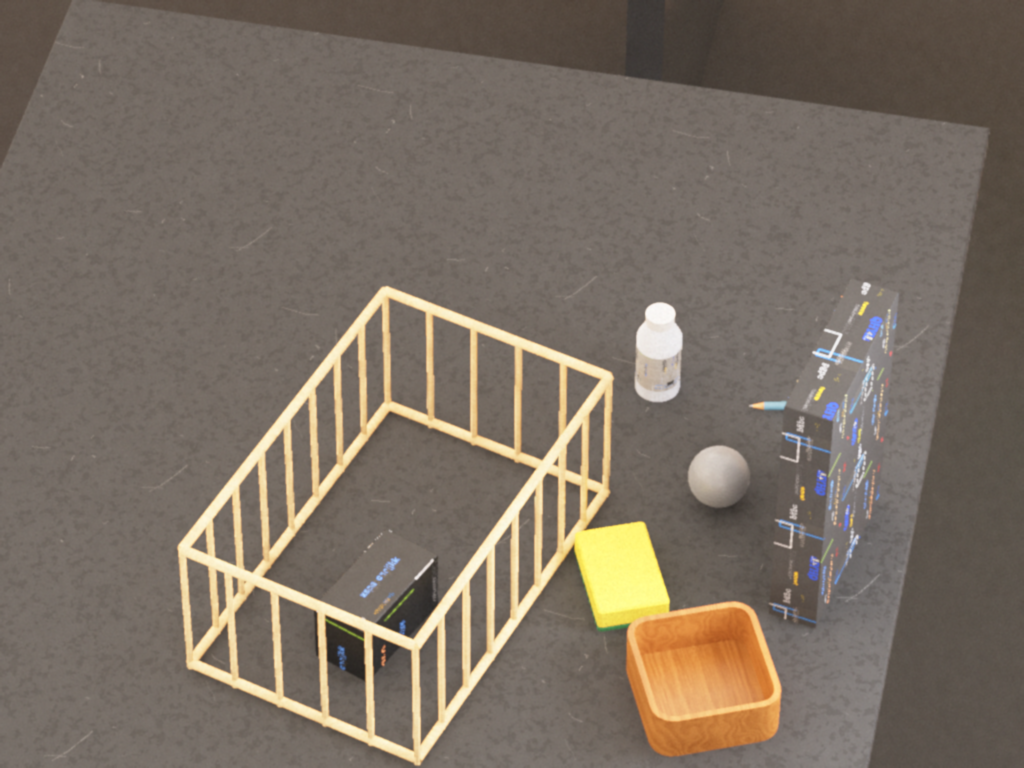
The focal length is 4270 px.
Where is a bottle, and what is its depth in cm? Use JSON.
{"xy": [658, 355], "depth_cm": 447.8}
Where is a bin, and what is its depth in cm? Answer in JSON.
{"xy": [703, 679], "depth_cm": 426.0}
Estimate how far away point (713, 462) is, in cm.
438.4
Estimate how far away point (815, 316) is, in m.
4.618
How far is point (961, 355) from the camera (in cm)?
583.8
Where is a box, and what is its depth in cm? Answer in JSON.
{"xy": [380, 599], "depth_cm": 423.3}
